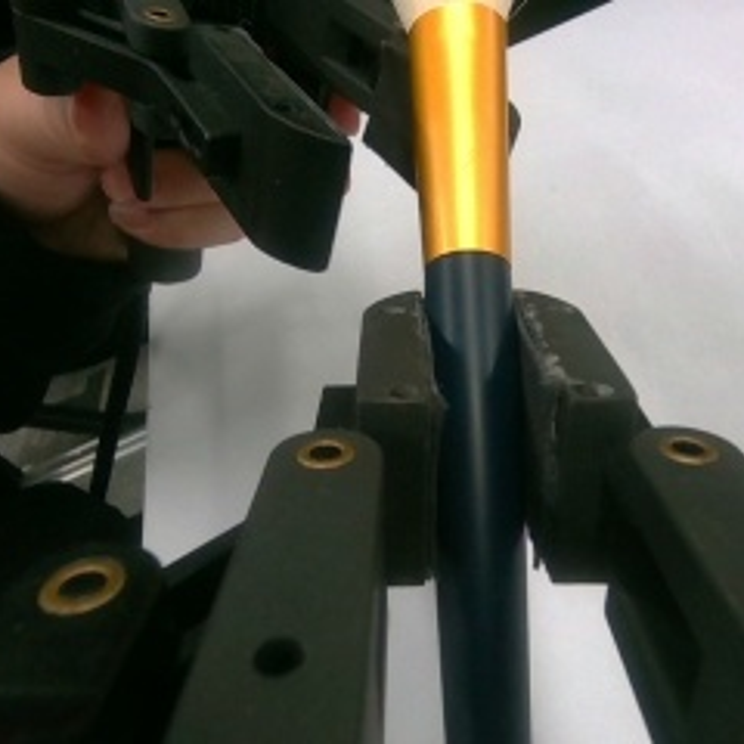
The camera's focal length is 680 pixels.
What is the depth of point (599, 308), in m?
0.272
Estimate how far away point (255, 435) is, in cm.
28.7
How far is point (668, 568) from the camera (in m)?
0.060
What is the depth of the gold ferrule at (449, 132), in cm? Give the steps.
Real size ~ 1.3 cm
Edge pixels: (417, 134), (507, 130)
Apparent size = sqrt((507 - 417)**2 + (134 - 130)**2) = 90 px
Distance from the camera = focal length * real size / apparent size = 680 * 1.3 / 90 = 9.8 cm
